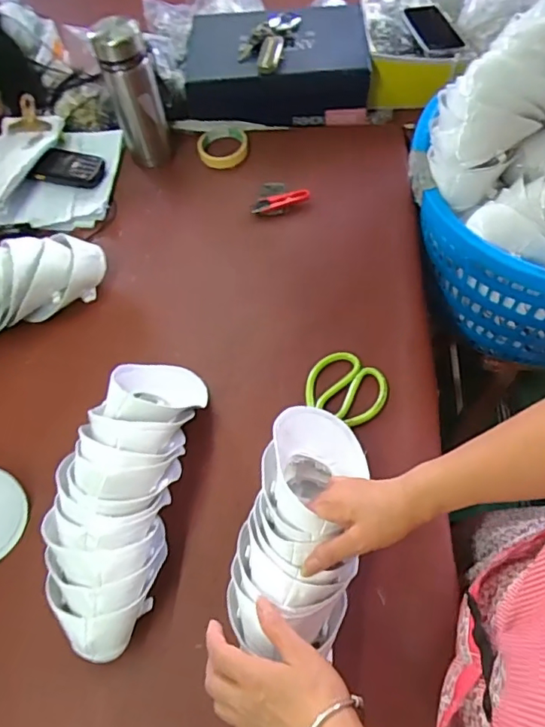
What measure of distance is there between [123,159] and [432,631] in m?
0.864

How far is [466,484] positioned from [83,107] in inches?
36.86

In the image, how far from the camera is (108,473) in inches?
21.72

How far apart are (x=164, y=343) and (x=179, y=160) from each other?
400 millimetres

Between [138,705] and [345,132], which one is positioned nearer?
[138,705]

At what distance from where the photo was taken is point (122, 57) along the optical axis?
79.5cm

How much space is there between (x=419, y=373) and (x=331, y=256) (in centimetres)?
22.7

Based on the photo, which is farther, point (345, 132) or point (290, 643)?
point (345, 132)

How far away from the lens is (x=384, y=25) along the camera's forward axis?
0.954m

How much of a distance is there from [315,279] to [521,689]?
0.580 metres

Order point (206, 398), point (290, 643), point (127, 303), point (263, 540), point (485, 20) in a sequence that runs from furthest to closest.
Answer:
1. point (485, 20)
2. point (127, 303)
3. point (206, 398)
4. point (263, 540)
5. point (290, 643)

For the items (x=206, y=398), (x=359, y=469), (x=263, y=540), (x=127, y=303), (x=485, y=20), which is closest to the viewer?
(x=263, y=540)

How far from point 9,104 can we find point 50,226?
1.033ft

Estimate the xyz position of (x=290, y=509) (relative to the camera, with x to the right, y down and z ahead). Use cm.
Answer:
(1.8, 14.6, 53.3)

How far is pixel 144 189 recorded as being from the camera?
935 mm

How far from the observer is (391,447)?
65.1 centimetres

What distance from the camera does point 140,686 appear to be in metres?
0.558

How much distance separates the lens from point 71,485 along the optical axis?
56.3 cm

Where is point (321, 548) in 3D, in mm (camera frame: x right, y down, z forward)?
(47, 179, 515)

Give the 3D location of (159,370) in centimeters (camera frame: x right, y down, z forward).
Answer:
(-15.3, 1.0, 72.5)

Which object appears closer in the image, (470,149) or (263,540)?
(263,540)

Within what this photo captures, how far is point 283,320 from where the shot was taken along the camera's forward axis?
2.473 feet

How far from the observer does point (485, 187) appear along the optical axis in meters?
0.722
